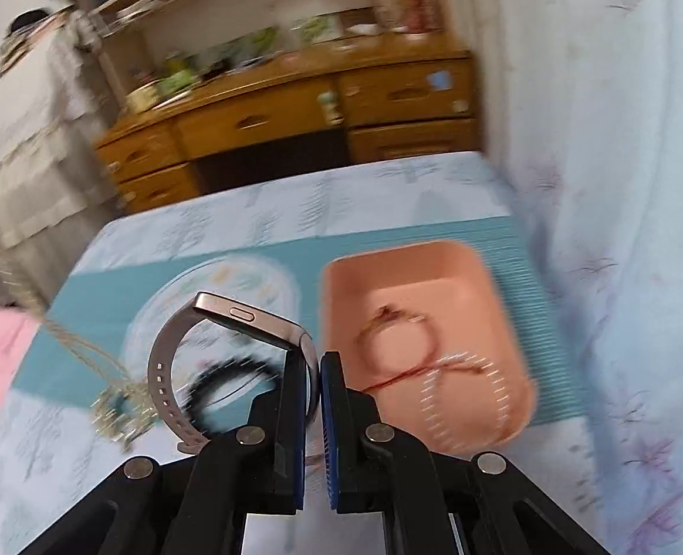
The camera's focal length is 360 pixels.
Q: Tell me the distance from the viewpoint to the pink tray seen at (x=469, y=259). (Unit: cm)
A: approx. 29.3 cm
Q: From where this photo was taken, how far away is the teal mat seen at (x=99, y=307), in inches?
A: approx. 16.1 in
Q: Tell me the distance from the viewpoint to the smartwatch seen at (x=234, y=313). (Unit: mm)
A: approx. 119 mm
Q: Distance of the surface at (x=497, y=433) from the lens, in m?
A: approx. 0.211 m
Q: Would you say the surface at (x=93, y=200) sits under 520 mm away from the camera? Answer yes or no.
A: no
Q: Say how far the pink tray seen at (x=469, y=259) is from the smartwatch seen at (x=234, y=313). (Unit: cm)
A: approx. 22.9 cm
